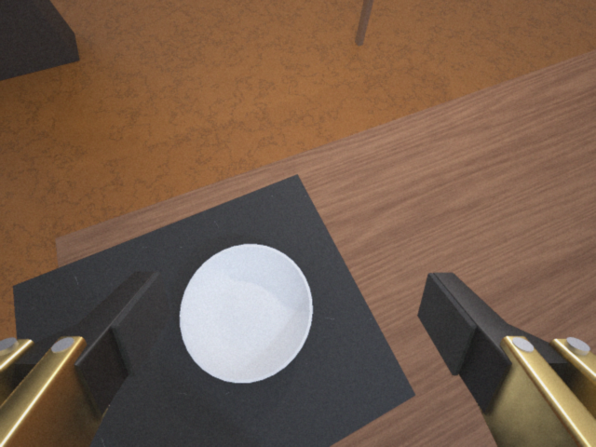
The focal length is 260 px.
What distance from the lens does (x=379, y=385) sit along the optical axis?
31.3 centimetres

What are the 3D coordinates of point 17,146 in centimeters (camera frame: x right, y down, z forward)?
(-130.1, -35.6, 122.1)

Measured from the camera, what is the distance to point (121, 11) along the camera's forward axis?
62.25 inches

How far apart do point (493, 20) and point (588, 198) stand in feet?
6.05

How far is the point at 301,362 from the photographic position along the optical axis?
320mm

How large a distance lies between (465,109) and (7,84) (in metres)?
2.07

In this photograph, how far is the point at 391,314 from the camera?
13.49 inches

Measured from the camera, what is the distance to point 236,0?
163.7 centimetres

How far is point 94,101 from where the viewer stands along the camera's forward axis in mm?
1325

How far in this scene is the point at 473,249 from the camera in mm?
377

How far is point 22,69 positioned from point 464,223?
2.08 meters

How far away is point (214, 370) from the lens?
290mm

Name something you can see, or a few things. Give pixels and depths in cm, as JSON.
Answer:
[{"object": "bowl", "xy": [246, 313], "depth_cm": 33.6}]

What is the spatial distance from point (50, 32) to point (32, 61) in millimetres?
203

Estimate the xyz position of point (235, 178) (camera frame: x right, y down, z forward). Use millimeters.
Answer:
(-98, -71, 412)

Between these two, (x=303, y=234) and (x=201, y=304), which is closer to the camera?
(x=201, y=304)

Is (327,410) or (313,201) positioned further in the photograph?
(313,201)

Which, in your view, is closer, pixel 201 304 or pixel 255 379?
pixel 255 379
